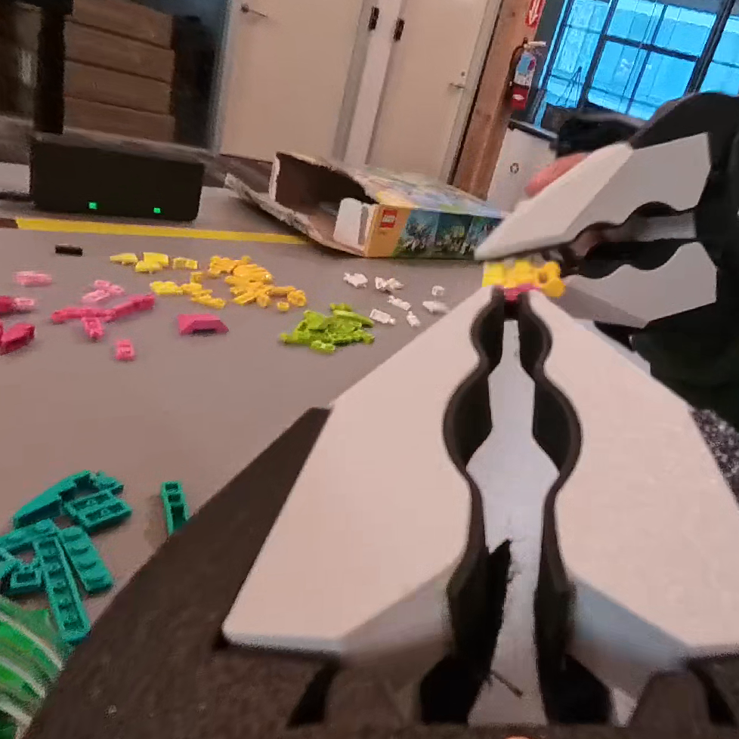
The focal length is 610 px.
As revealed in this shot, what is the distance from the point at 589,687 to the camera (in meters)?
0.22

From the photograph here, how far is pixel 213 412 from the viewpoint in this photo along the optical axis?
0.35m

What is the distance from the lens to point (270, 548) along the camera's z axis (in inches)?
3.10

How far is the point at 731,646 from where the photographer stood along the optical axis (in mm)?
57

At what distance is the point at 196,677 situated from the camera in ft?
0.22

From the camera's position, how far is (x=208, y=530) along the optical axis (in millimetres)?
83

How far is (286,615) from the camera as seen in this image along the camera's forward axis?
2.77 inches

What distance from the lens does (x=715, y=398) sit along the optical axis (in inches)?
11.73

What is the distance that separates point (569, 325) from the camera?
0.11 meters
